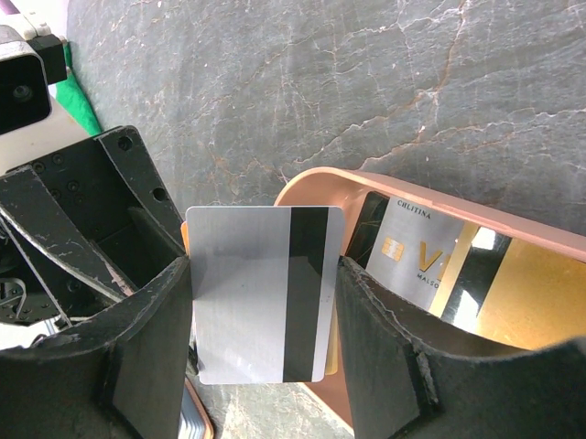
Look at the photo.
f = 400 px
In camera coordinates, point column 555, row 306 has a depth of 14 cm.
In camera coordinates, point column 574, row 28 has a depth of 14 cm.
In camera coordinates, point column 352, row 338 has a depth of 12 cm.
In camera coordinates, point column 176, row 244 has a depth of 19 cm.
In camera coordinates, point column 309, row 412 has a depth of 24 cm.
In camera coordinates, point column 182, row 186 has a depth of 37 cm.
